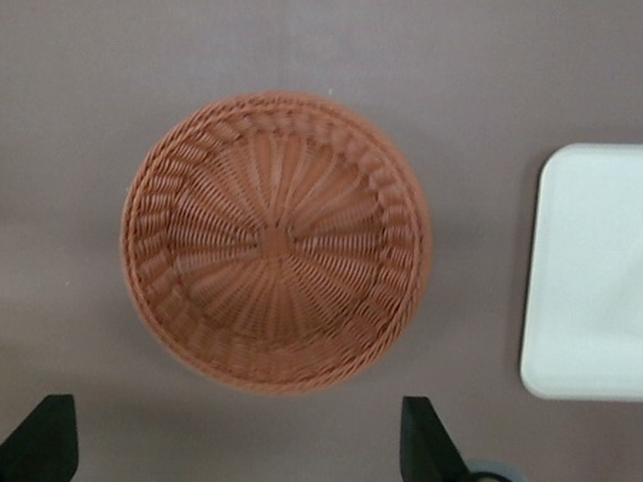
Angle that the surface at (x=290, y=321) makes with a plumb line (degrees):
90
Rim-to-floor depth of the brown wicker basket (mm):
47
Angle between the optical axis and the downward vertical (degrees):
12
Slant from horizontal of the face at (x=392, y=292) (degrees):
55
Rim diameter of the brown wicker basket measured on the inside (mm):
274
